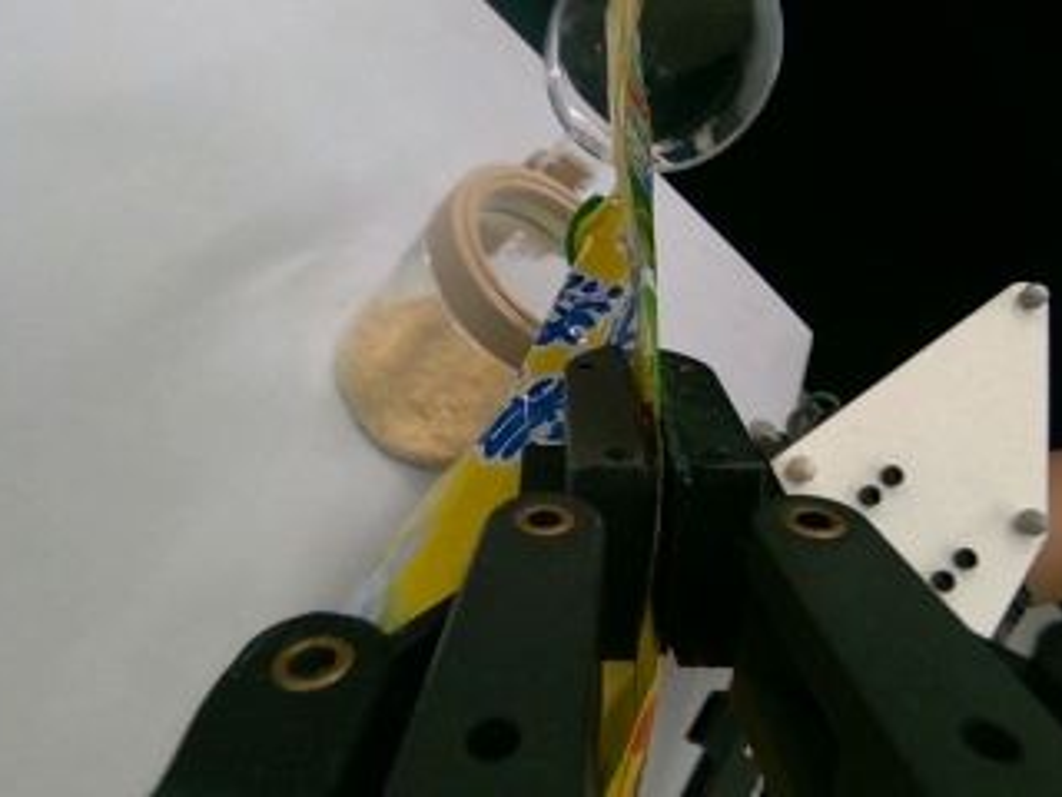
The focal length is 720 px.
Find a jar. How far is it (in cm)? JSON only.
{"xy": [436, 343], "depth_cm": 23.5}
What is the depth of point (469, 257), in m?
0.217
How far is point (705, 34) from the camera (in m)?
0.245
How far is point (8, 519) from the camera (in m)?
0.197
